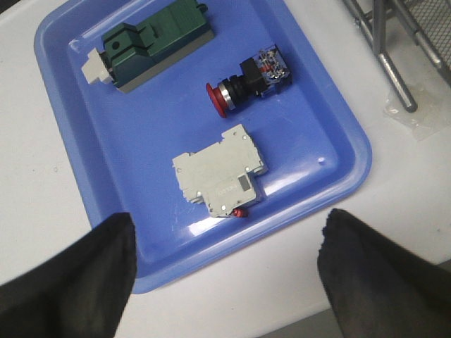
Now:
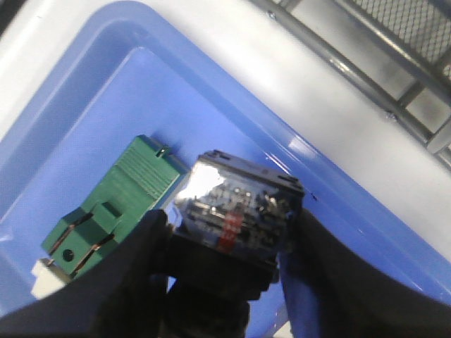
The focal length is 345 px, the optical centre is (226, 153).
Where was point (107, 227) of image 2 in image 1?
[146, 42]
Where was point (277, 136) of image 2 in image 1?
[279, 15]
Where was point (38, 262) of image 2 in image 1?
[95, 48]
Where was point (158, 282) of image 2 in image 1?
on the gripper
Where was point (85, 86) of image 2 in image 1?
out of view
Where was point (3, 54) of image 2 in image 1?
out of view
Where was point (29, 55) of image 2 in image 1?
out of view
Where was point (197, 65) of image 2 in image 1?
out of view
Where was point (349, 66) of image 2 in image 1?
out of view
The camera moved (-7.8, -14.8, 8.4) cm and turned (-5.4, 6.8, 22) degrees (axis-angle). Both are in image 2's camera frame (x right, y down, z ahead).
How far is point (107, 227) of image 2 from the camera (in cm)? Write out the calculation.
Same point in image 1: (146, 42)
Lens distortion: small
Corrected for the turn = (146, 42) rotated by (5.4, -6.8, -22) degrees = (53, 50)
Parallax in y = 50 - 227 = -177 px
Pixels from centre = 50 - 153 = -103 px
Depth = (focal length * move down - pixels from centre * move ahead) / parallax = (345 * (-14.8) - (-103) * 8.4) / (-177) = (-5106 - (-865.2)) / (-177) = -4240.8 / (-177) = 24.0 cm
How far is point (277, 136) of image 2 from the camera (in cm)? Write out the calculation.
Same point in image 1: (279, 15)
Lens distortion: small
Corrected for the turn = (279, 15) rotated by (5.4, -6.8, -22) degrees = (176, -26)
Parallax in y = -26 - 136 = -162 px
Pixels from centre = -26 - 153 = -179 px
Depth = (focal length * move down - pixels from centre * move ahead) / parallax = (345 * (-14.8) - (-179) * 8.4) / (-162) = (-5106 - (-1503.6)) / (-162) = -3602.4 / (-162) = 22.2 cm
